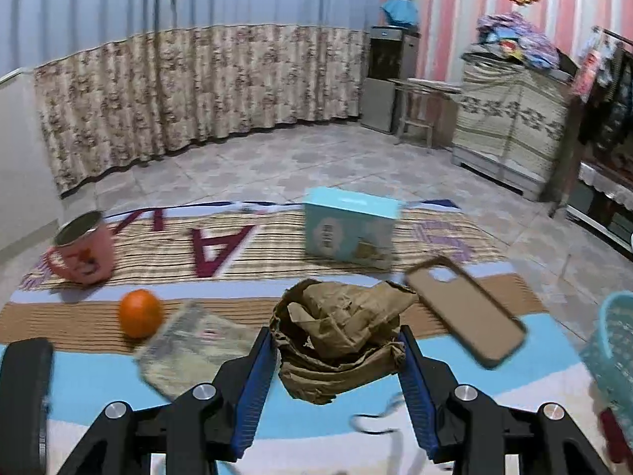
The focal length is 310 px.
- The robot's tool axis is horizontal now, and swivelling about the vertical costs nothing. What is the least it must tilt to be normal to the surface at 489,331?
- 89°
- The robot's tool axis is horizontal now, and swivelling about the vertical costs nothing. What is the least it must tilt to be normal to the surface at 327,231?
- 1°
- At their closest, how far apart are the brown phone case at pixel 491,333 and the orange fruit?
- 261 millimeters
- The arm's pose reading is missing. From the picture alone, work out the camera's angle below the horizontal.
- 34°
